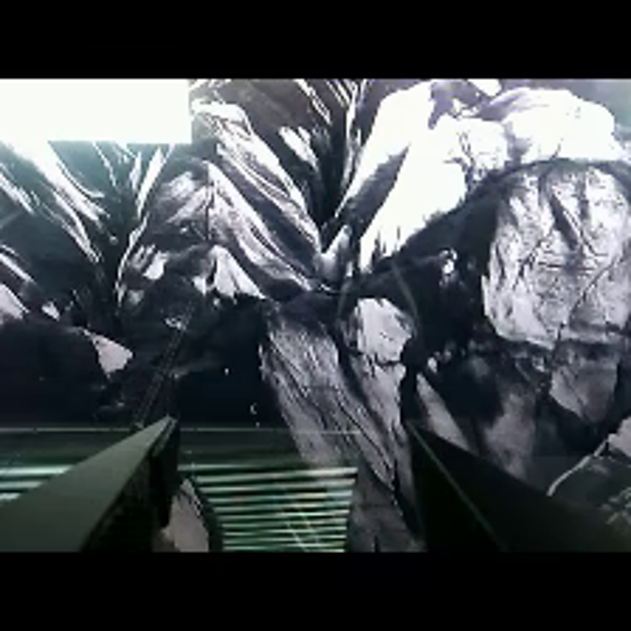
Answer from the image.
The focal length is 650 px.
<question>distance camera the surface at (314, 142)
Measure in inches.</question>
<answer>roughly 10 in</answer>
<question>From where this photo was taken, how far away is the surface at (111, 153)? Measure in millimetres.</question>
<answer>roughly 268 mm</answer>
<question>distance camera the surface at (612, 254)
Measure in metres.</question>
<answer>roughly 0.27 m</answer>
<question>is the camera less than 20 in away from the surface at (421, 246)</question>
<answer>yes</answer>
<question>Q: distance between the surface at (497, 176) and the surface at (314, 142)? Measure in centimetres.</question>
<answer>roughly 7 cm</answer>
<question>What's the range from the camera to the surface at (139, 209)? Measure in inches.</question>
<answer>roughly 11 in</answer>
